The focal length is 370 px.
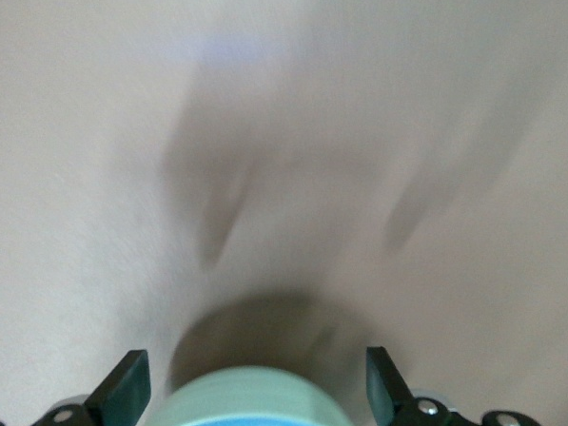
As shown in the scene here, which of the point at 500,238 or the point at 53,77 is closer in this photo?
the point at 53,77

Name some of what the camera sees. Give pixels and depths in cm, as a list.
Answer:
- green bowl (244, 396): 15.7 cm

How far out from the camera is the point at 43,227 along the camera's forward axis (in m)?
0.177

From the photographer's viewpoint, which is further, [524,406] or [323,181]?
[524,406]

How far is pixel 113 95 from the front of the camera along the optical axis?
158mm

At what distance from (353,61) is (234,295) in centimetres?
12.9

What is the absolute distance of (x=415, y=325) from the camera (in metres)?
0.211

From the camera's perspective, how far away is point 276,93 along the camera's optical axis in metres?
0.162

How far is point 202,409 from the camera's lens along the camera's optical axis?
0.492ft

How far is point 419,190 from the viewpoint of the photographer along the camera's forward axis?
18.2cm

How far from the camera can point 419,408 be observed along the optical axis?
0.102 metres

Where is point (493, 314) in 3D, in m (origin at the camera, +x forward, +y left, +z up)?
(0.211, -0.122, -0.059)

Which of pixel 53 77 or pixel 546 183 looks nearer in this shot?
pixel 53 77

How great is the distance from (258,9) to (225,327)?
15.8cm

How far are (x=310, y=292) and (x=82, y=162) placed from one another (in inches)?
5.10

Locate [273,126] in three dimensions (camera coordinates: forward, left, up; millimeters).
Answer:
(167, 5, 39)

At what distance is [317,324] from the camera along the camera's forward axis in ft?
0.679

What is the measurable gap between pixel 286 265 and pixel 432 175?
0.086 metres
